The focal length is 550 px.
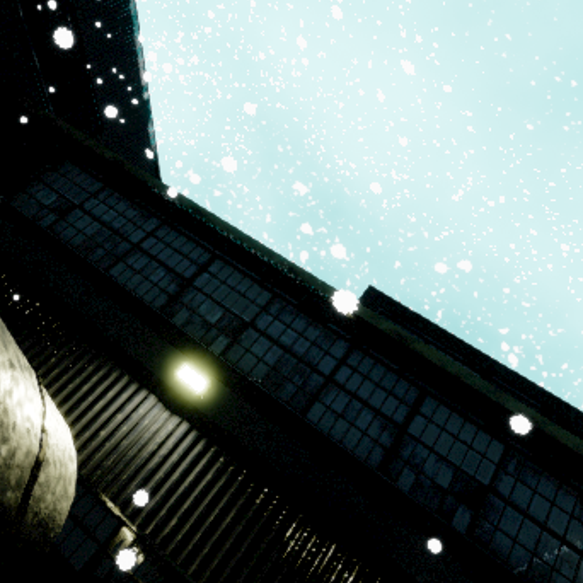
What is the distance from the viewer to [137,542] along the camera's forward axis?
6707 mm

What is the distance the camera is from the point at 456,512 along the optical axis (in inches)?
285

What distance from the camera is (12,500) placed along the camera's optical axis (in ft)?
13.0

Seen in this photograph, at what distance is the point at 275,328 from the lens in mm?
8456

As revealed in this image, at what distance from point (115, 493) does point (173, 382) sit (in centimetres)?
154

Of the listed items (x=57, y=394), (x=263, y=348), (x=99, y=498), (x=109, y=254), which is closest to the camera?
(x=99, y=498)

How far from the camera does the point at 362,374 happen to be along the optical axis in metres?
8.16

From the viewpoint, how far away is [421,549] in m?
6.83

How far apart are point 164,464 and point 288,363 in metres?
2.20

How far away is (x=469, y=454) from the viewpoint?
25.1 feet

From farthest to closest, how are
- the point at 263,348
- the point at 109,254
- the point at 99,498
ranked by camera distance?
1. the point at 109,254
2. the point at 263,348
3. the point at 99,498

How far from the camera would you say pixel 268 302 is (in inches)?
343

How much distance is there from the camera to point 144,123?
70.0 feet

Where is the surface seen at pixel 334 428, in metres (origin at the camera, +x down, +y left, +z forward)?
(1.82, -0.56, 7.68)

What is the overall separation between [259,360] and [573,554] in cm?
452

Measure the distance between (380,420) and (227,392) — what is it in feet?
7.04

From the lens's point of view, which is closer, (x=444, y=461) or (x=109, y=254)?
(x=444, y=461)

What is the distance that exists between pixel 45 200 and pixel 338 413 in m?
6.28

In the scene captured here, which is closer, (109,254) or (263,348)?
(263,348)

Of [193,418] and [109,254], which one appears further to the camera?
[109,254]

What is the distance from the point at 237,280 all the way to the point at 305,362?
1771 mm

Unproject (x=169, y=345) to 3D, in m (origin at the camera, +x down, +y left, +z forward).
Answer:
(0.75, 1.79, 7.98)

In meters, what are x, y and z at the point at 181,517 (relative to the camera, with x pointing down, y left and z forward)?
(2.65, 1.33, 6.76)
